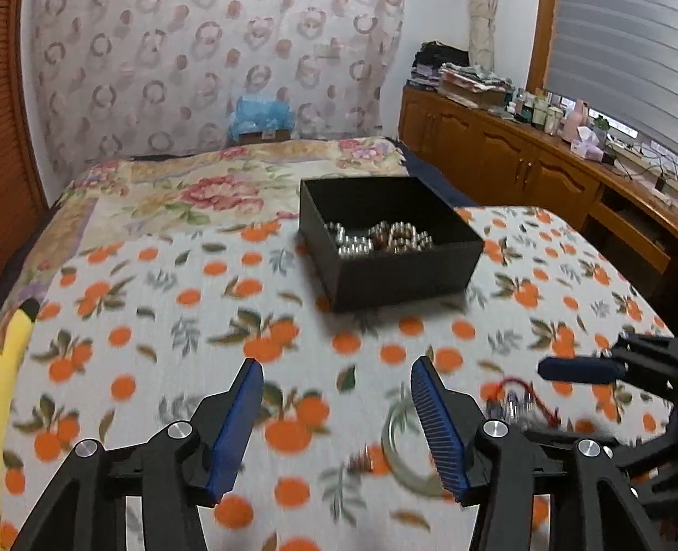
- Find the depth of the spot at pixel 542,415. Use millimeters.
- ~197 millimeters.
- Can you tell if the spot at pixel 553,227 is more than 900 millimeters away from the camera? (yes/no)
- No.
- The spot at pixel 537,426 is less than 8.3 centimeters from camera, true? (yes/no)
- No.
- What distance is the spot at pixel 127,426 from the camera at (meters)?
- ~0.17 meters.
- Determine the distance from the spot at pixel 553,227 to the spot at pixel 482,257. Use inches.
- ~8 inches.
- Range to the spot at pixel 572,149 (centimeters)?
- ~113 centimeters.
